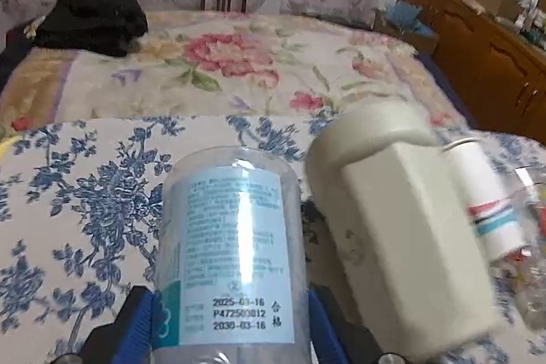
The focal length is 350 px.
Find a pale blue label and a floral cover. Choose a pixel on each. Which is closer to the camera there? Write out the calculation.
Pale blue label: pixel (232, 258), depth ≈ 11.1 cm
Floral cover: pixel (225, 70), depth ≈ 88.9 cm
Compare the depths: 11.1 < 88.9
Closer to the camera: pale blue label
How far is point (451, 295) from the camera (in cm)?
12.6
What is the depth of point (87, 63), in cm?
80.8
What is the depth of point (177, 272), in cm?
11.3
